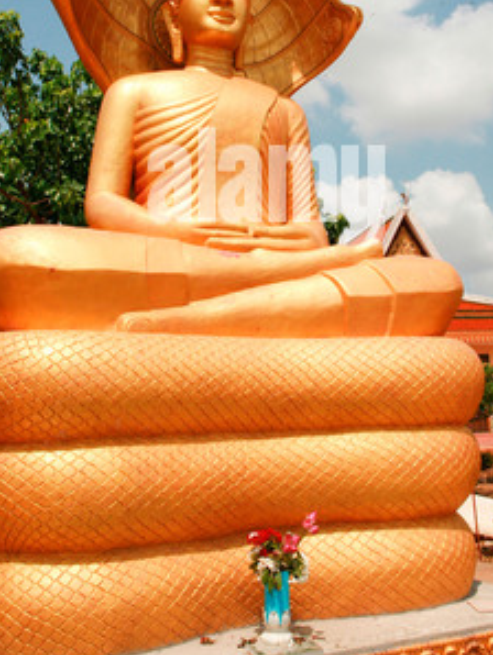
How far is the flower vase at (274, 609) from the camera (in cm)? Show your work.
Opposite edges: (280, 572), (280, 647)
Actual span ≈ 36.7 cm
Span in the image = 647 − 572 = 75 px
Focal length ≈ 780 px
Distance = focal length × actual span / span in the image = 780 × 36.7 / 75 = 381.7 cm
